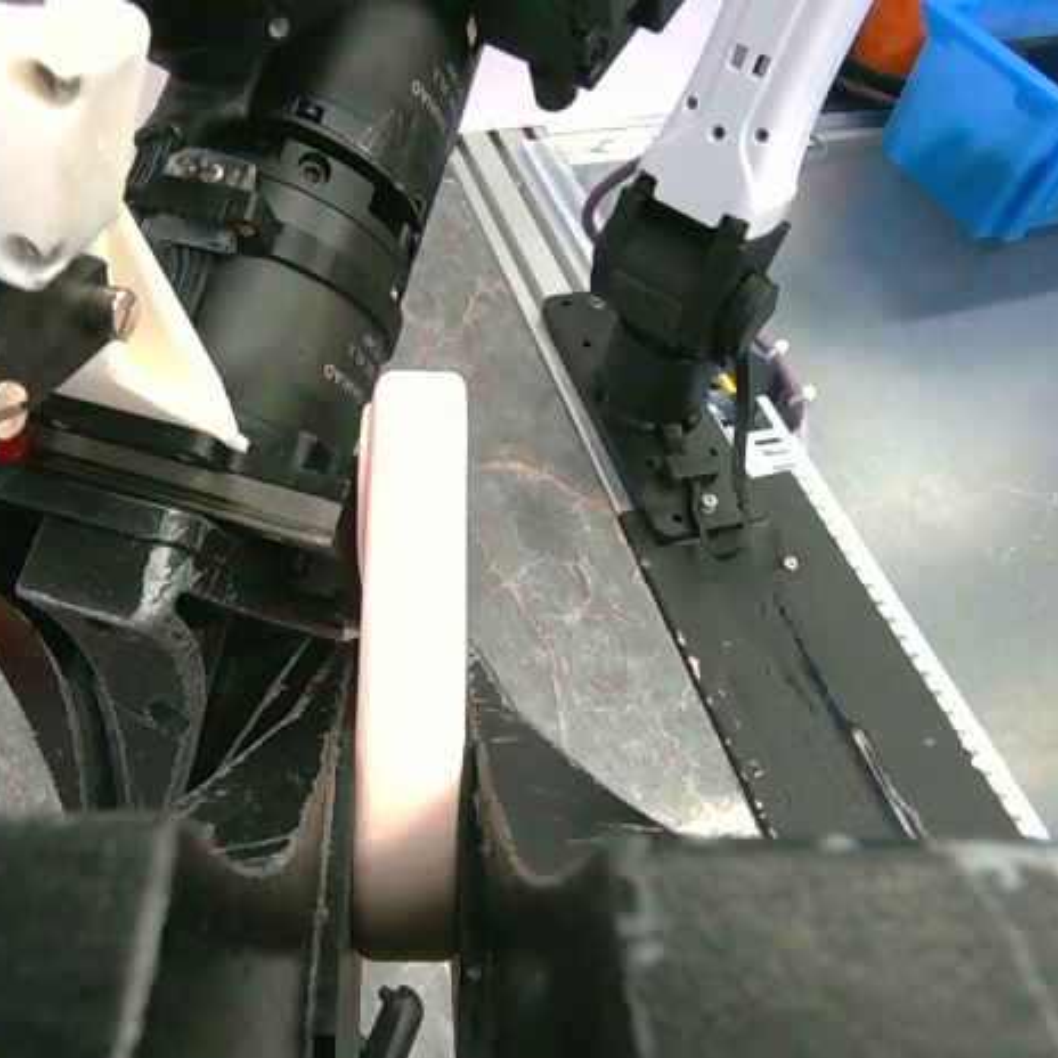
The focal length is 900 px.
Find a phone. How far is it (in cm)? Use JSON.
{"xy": [409, 593], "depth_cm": 10.3}
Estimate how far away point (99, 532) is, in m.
0.121
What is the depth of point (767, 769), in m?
0.417
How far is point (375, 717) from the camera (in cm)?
9.8
